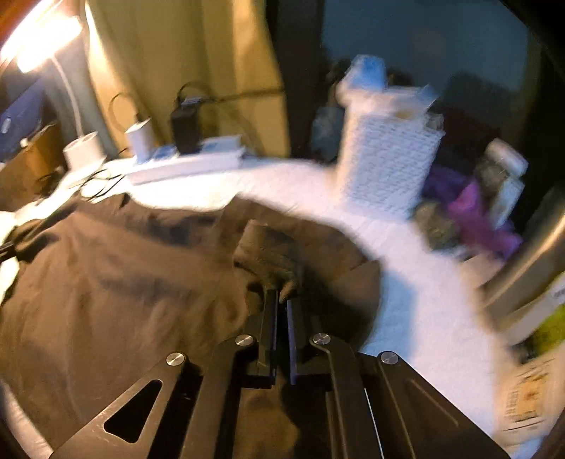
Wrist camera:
The nearer to the camera, of the surface at (x=202, y=343) and the surface at (x=261, y=345), is the surface at (x=261, y=345).
In camera coordinates, the surface at (x=270, y=122) has a depth of 0.278 meters.
Looking through the camera, the surface at (x=382, y=90) is about 0.145 meters away.
The z-distance from the camera to the surface at (x=179, y=231) is 0.197 meters.
The surface at (x=137, y=127) lies at a distance from the surface at (x=386, y=294) of about 0.398 meters.
Seen from the camera, the surface at (x=137, y=127) lies at a depth of 0.251 meters.
The 3D distance between the surface at (x=270, y=122) and the surface at (x=202, y=343) comes to 0.282 meters.
